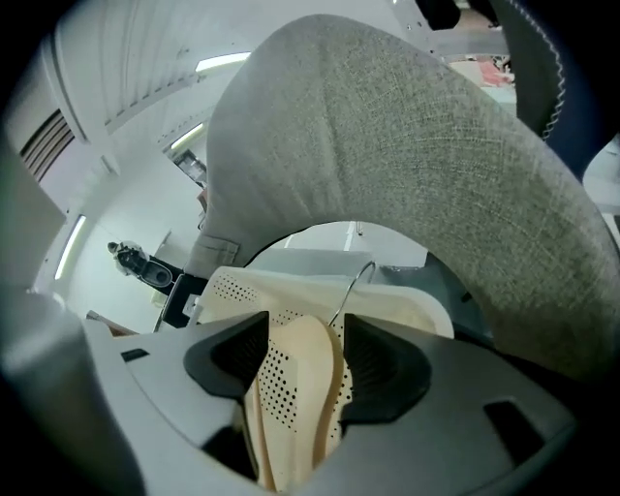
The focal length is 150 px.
Taking depth into account, what's the distance between the surface at column 211, row 231 and the surface at column 294, row 198 in m? Just the number.
=> 0.17
Quick one: depth of the surface at column 204, row 255 in m? Just the number.
=> 0.26
Which of the two, the surface at column 294, row 198 or the surface at column 376, row 152, is further from the camera?
=> surface at column 294, row 198
From where the camera is, is the surface at column 297, row 140 the more distant one compared to the surface at column 211, row 231? Reply YES or NO.
=> NO
How far is the surface at column 179, row 209 from me, looking through this camera in m? Just the number.
=> 2.49
The surface at column 297, row 140 to the surface at column 204, row 255, how far in m? Just the number.
=> 0.26
Give the depth of the surface at column 277, row 236 relative to the camera. Give it in m. Just the number.
=> 0.29
